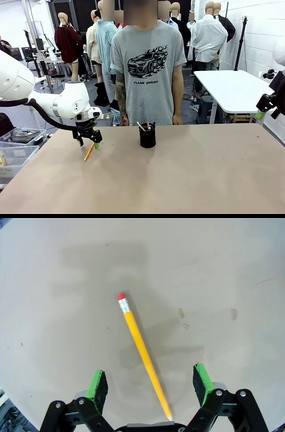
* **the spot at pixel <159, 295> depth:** 5.7 inches
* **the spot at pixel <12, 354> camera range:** 6.5 inches
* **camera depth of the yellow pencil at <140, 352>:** 6.2 inches
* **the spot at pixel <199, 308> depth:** 5.8 inches
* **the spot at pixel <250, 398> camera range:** 3.1 inches
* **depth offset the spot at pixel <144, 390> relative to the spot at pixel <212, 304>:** 1.4 inches
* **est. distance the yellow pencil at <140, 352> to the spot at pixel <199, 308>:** 2.8 inches
